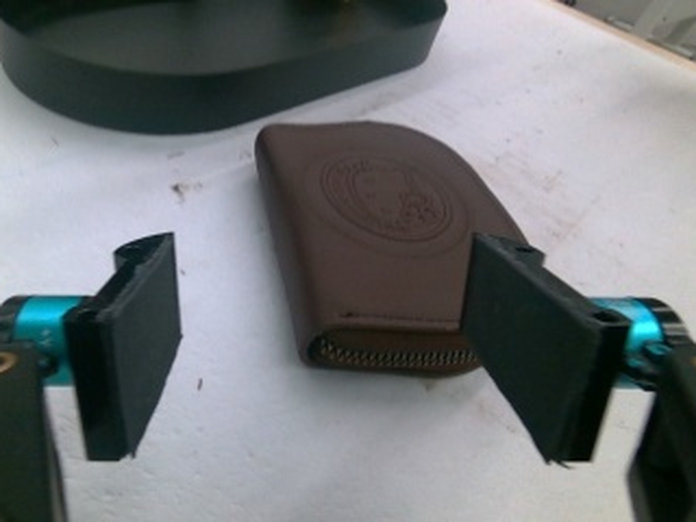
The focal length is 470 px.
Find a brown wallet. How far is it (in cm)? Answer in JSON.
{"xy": [377, 201], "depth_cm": 16.8}
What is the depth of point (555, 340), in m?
0.076
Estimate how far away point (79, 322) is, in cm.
7.0
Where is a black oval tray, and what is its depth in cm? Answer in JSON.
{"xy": [144, 92], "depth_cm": 19.8}
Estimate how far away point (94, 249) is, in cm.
16.5
